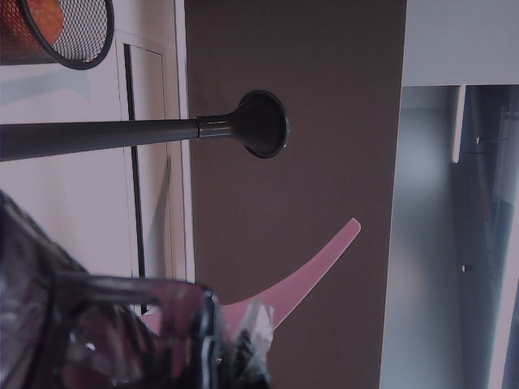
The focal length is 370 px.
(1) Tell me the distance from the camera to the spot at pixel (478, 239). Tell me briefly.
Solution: Maybe 10.9 ft.
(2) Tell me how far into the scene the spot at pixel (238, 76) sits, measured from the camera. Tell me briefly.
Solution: Roughly 1.9 ft.
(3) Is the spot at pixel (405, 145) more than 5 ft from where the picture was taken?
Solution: Yes.
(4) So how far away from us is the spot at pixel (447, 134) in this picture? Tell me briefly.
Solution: 11.6 ft from the camera.
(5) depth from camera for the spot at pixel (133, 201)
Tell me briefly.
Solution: Estimated at 1.6 ft.
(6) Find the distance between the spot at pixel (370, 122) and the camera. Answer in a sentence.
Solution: It's about 1.7 ft away.
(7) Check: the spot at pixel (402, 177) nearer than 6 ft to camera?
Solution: No.
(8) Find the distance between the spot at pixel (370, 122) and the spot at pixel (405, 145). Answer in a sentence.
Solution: That's roughly 11.2 ft.
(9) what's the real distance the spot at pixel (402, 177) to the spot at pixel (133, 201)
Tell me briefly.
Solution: Somewhere around 11.7 ft.
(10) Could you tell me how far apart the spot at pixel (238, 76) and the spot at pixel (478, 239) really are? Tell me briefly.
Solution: Somewhere around 11.3 ft.
